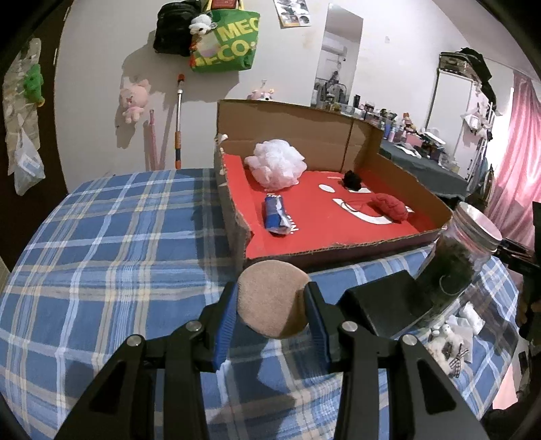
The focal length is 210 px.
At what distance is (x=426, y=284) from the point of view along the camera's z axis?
6.02 inches

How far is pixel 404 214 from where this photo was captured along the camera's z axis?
1.022ft

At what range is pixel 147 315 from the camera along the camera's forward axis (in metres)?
0.143

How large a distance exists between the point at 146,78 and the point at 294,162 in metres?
1.142

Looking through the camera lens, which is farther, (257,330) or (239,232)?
(239,232)

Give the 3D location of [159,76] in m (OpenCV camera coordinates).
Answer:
(-0.623, -0.884, 0.774)

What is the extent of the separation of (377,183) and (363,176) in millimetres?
46

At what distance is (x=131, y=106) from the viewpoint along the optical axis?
75.9 cm

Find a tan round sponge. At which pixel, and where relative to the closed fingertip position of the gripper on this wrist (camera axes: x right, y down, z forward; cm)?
(274, 298), offset (0.2, 0.1, -1.6)

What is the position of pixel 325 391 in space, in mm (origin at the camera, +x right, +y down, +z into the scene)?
(40, 113, 115)

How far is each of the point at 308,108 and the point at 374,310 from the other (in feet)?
1.207

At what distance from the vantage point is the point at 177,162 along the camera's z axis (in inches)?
38.57

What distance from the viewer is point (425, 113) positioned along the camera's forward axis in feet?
4.377

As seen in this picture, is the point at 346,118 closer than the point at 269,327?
No

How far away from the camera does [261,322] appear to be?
0.105 metres

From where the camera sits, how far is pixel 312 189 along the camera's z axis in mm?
359

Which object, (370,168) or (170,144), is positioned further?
(170,144)

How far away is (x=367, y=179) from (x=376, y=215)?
6.07 inches
